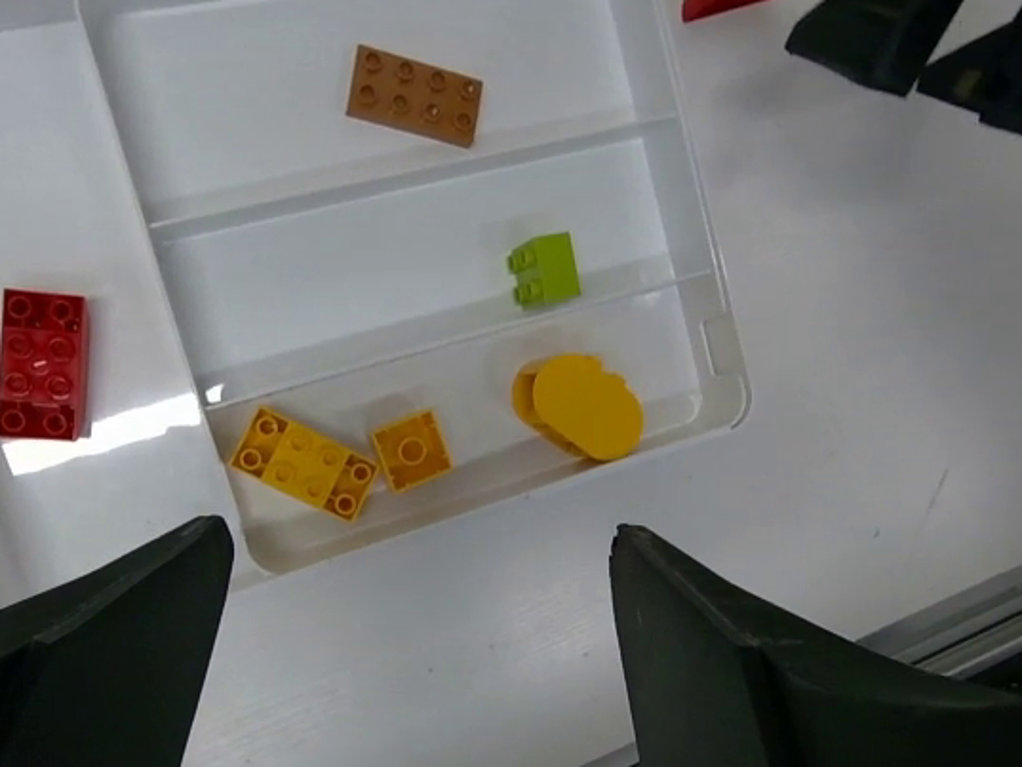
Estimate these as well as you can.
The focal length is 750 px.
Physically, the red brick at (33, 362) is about 6 cm in length.
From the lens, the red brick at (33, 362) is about 31 cm away.
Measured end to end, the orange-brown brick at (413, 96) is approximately 6 cm.
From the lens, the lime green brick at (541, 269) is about 36 cm away.
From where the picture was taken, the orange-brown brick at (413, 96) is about 36 cm away.
